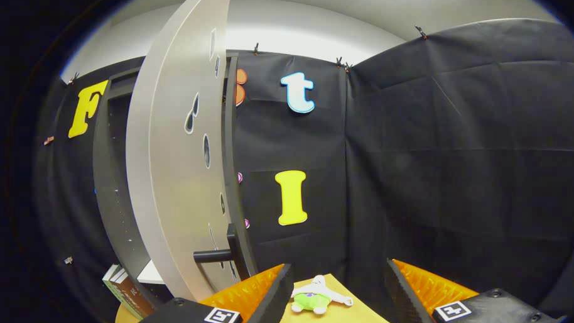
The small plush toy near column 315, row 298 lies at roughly 58.9 centimetres from the camera.
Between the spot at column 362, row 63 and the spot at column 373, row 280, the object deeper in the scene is the spot at column 362, row 63.
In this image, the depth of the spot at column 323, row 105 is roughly 119.0 centimetres.
